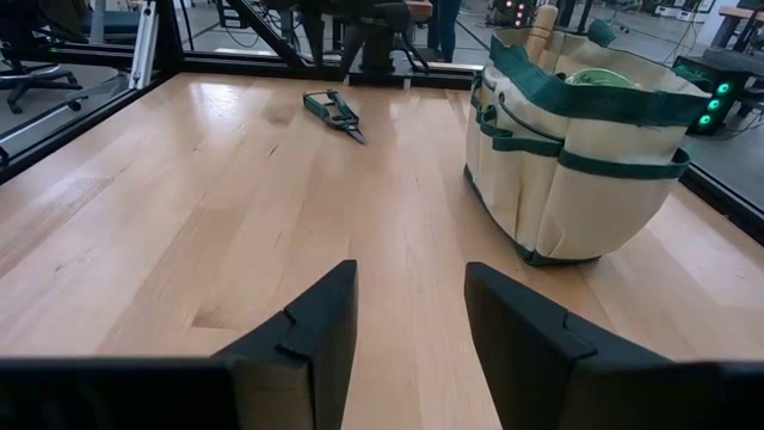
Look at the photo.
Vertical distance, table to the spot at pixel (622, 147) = 0.11m.
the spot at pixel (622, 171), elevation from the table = 0.10m.
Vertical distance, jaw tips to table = 0.13m.
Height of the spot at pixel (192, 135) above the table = 0.00m.
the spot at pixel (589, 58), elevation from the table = 0.14m.
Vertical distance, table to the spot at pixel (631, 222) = 0.06m.
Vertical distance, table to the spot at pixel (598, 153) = 0.11m.
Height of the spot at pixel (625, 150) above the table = 0.11m.
